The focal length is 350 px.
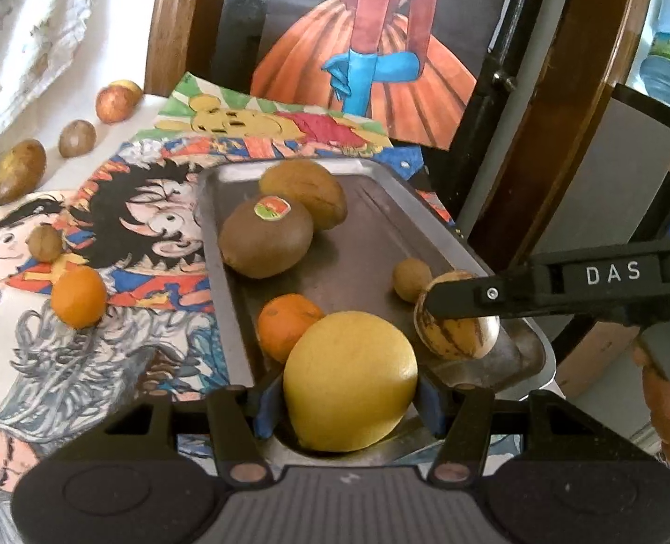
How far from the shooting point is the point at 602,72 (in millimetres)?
509

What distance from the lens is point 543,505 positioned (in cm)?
4.1

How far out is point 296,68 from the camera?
0.71 meters

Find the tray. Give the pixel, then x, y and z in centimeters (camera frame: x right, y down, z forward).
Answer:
(446,243), at (9.4, -2.4, 28.4)

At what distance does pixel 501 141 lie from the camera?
2.989ft

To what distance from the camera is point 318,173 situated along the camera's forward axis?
9.86 inches

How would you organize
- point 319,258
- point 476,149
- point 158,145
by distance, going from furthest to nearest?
point 476,149 → point 158,145 → point 319,258

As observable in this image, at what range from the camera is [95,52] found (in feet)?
1.19

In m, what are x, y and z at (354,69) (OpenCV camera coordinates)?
(0.043, -0.495, 0.744)

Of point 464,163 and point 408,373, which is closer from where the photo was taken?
point 408,373

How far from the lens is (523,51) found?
769mm

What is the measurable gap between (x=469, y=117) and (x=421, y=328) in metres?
0.94

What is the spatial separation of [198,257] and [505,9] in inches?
40.25

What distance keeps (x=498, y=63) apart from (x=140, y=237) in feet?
3.32

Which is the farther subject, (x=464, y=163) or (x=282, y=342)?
(x=464, y=163)

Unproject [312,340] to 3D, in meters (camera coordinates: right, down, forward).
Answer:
(-0.009, 0.025, 0.126)

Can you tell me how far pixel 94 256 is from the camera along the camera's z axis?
7.87 inches

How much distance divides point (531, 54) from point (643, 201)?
594mm
